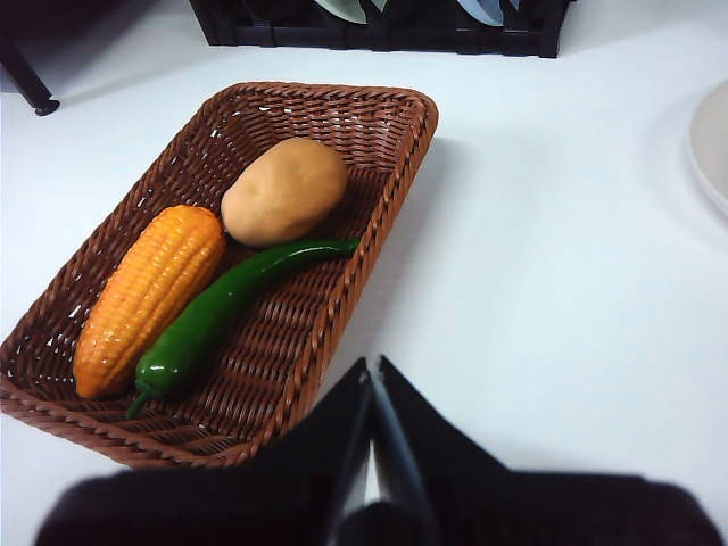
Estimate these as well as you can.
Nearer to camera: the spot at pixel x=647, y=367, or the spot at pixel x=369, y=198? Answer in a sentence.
The spot at pixel x=647, y=367 is nearer.
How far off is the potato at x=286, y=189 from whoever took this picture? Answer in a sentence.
I'd estimate 0.326 m.
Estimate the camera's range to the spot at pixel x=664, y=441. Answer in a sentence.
Its depth is about 0.262 m.
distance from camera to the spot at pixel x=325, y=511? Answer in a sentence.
Its depth is about 0.069 m.
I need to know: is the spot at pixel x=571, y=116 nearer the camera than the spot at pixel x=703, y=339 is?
No.
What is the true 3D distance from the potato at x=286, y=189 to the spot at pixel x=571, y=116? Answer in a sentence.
My estimate is 0.258 m.
